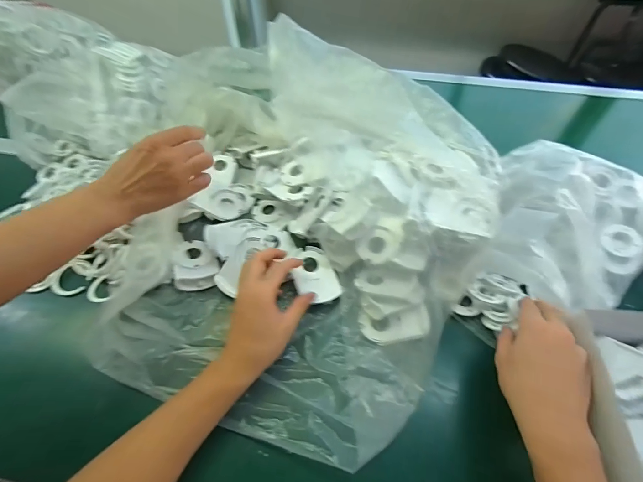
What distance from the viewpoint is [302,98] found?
1.699 ft

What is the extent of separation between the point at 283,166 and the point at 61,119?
0.406 metres

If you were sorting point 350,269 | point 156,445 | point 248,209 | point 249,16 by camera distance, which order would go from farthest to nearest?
point 249,16 → point 248,209 → point 350,269 → point 156,445

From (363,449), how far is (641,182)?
48.3 centimetres

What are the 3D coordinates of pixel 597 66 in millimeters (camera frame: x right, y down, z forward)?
(1139, -722, 1301)

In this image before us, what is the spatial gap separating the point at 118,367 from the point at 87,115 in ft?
1.431

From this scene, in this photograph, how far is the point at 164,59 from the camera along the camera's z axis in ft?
2.172

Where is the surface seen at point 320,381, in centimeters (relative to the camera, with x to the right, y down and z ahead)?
(-0.1, 16.3, 37.5)

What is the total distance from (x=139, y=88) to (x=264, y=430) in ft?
2.052

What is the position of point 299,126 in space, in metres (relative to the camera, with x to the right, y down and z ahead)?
(-0.035, -0.181, 0.507)

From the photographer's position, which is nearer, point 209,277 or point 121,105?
point 209,277

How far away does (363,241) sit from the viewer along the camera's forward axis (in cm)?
42.7

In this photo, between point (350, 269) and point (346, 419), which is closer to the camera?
point (346, 419)

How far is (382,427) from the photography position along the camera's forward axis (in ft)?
1.095

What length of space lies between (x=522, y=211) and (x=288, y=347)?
0.334m

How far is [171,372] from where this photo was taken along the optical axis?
1.220 ft

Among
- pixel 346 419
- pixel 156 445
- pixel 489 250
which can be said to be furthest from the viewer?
pixel 489 250

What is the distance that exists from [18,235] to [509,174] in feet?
1.804

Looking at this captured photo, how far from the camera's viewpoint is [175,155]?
1.158ft

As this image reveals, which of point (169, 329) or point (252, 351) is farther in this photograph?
point (169, 329)

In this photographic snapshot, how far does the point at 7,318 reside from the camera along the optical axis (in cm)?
43.9

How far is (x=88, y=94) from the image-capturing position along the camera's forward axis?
0.581m

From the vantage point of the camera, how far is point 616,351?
1.104ft
